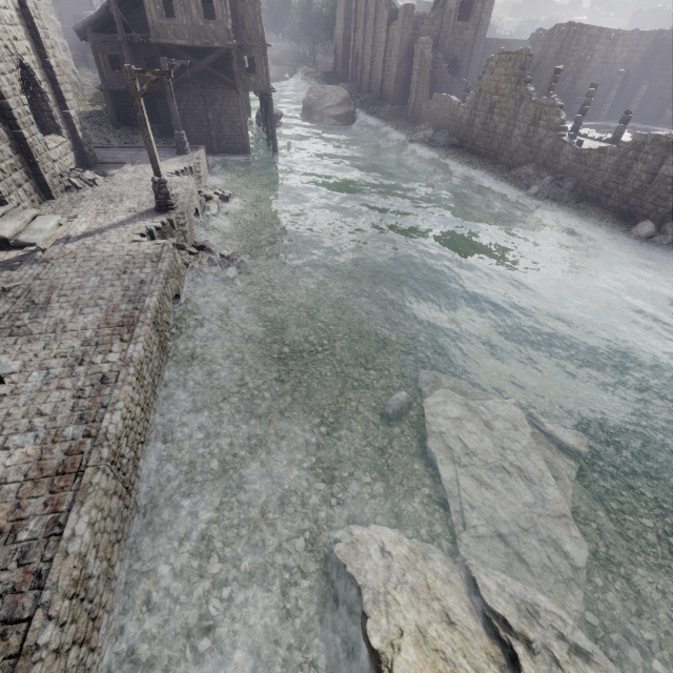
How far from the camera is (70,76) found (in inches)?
1211

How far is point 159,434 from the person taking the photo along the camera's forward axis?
8094mm

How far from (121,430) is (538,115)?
3071cm

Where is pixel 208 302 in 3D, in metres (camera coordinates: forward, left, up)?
(12.38, 4.70, 1.26)

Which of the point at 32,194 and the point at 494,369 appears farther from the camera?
the point at 32,194

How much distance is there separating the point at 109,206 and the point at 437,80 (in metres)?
38.4

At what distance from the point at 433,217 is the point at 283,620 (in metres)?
21.0

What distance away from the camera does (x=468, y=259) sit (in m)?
17.1

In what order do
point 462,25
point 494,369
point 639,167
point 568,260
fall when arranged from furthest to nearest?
point 462,25 → point 639,167 → point 568,260 → point 494,369

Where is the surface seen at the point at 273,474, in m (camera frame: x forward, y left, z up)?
(7.71, 1.43, -3.17)

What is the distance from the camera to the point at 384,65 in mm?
42969

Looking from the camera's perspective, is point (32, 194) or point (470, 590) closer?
point (470, 590)

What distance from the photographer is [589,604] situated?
6.36 meters

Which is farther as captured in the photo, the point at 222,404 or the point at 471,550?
the point at 222,404

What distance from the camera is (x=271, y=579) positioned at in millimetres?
6184

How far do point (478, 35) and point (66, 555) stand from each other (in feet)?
181

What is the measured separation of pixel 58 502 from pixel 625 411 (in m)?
13.8

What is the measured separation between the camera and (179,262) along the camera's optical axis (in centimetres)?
1330

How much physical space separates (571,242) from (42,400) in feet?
74.4

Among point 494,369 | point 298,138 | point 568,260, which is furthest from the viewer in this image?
point 298,138

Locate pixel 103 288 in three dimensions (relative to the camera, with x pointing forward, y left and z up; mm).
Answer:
(9797, 6781, 1393)

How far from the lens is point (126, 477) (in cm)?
636

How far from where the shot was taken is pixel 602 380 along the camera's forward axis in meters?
11.0
